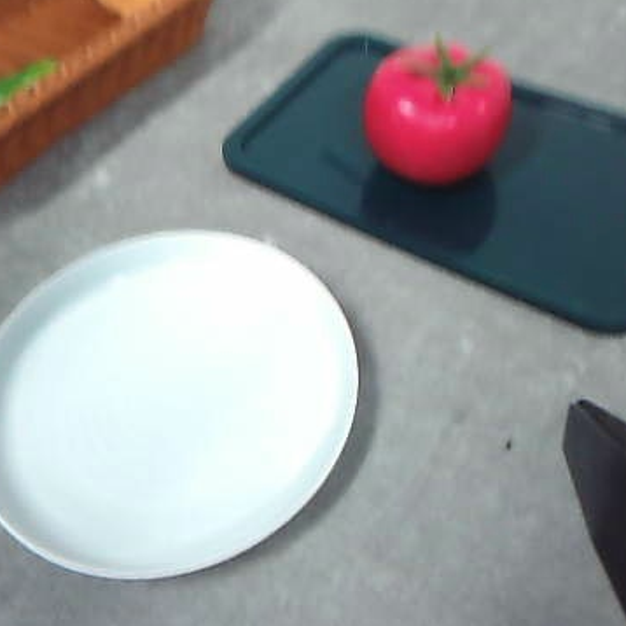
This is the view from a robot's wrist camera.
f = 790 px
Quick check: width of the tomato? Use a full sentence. Edge to edge, the tomato spans 0.079 m.
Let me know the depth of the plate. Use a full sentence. The distance between the lens and the plate is 0.384 m.
